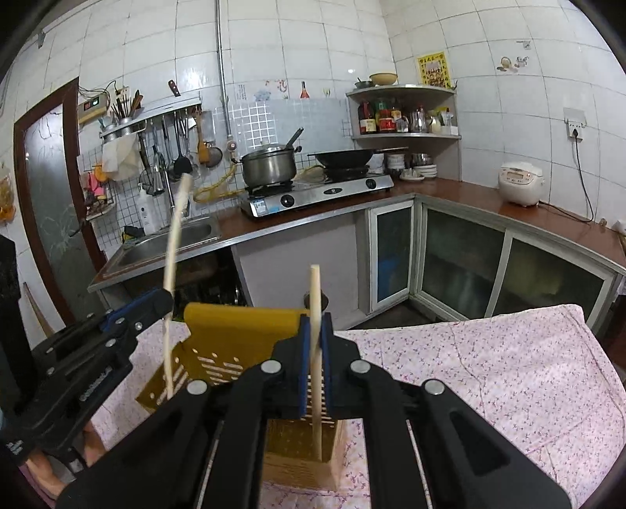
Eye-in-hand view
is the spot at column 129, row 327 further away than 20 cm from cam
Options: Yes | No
No
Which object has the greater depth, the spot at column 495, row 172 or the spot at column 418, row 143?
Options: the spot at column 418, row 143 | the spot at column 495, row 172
the spot at column 418, row 143
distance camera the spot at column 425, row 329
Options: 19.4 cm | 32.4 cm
32.4 cm
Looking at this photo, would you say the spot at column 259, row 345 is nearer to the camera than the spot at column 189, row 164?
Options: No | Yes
Yes
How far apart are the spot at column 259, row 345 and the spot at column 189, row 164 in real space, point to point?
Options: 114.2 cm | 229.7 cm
114.2 cm
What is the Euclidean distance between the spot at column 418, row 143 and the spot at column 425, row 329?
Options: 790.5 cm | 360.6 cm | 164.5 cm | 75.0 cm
164.5 cm
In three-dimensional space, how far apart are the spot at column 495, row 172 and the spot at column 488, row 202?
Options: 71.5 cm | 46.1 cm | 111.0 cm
46.1 cm
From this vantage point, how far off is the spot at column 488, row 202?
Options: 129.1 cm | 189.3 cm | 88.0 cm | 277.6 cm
88.0 cm
